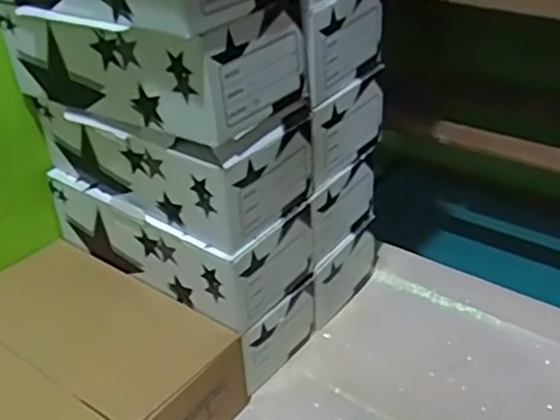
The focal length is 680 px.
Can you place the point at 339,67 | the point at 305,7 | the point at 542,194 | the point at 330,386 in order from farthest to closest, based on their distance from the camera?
1. the point at 542,194
2. the point at 330,386
3. the point at 339,67
4. the point at 305,7

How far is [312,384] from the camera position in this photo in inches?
27.75

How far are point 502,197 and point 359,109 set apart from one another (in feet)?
2.066

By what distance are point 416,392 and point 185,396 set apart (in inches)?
9.65

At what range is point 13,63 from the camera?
661 mm

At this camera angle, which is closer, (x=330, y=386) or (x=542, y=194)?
(x=330, y=386)

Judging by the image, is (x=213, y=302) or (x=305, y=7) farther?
(x=213, y=302)

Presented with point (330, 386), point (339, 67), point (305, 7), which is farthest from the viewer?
point (330, 386)

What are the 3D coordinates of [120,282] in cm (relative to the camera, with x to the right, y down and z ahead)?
(-16.5, 7.5, 70.4)

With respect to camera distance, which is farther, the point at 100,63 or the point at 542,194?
the point at 542,194

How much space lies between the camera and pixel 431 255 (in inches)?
47.88

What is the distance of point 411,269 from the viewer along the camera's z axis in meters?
0.840

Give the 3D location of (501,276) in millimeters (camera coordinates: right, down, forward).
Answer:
(387, 115, 1167)

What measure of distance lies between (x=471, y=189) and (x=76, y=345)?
82.4cm

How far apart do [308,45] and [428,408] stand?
37.4cm

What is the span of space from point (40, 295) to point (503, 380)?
0.483 meters

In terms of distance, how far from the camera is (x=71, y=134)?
0.681 metres

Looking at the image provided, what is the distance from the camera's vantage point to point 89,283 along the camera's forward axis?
0.706 m

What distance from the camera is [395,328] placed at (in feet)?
2.467

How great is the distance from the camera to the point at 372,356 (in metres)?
0.728

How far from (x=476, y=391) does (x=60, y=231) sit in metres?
0.483

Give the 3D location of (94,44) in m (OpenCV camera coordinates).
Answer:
(-0.154, -0.137, 0.566)

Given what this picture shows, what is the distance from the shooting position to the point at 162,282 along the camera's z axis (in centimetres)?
68.2
